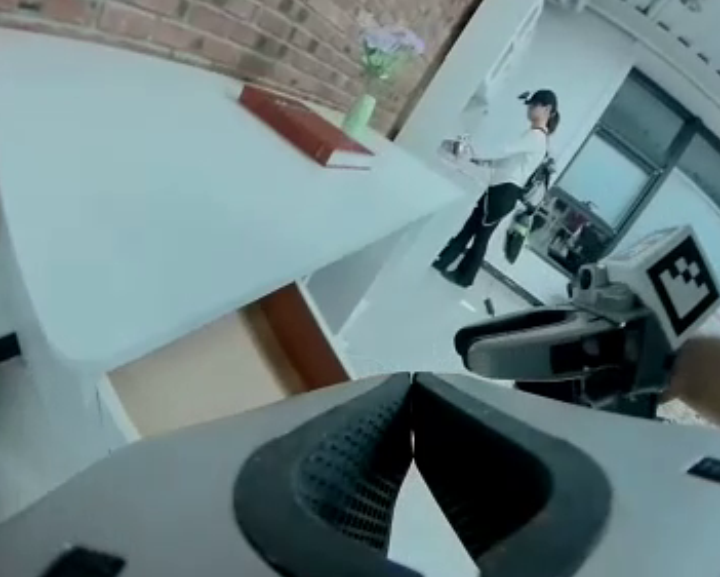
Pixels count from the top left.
The point at 597,224 is how far from the camera in feet?
8.8 ft
Depth reading at the point at 124,198 in feet?
0.7 ft
Distance of the point at 587,286 from camera < 0.3 ft? Return a boolean.
False
Find the depth of the point at 507,288. (Unit: feet)
10.0 ft
What's the front-to-back distance from the point at 331,337 to the point at 618,17, relative to the camera in feet?
3.4 ft
Judging from the image, how far is the point at 124,198 from the point at 587,286 in feet?
1.3 ft
